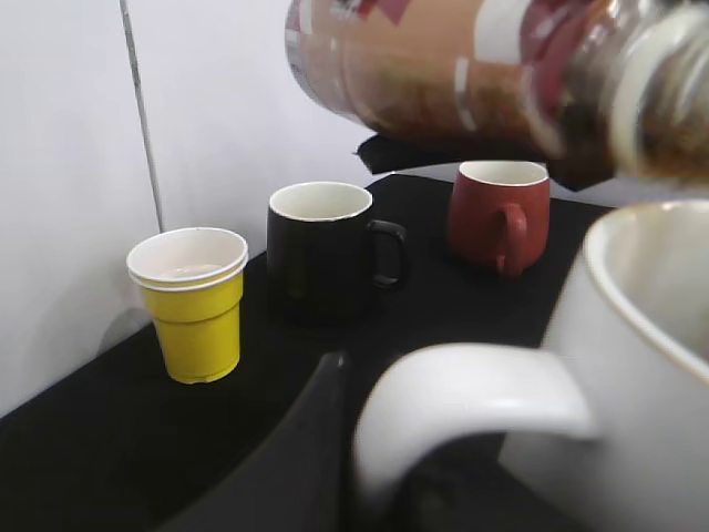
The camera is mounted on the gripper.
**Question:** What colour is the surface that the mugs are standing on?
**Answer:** The surface is black.

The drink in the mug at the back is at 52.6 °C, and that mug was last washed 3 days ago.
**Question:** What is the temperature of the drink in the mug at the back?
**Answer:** 52.6 °C

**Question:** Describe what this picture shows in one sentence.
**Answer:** Several mugs and some stacked yellow disposable cups stand on a black surface by a pale wall, with a white mug close to the camera and a blurry container at the upper right.

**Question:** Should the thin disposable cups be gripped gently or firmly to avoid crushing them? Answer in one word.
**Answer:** Gently

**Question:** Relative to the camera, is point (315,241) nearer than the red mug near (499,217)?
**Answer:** yes

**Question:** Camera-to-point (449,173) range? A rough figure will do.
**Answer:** about 725mm

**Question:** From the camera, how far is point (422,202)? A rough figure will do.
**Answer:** about 654mm

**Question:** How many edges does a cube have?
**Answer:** A cube has 12 edges.

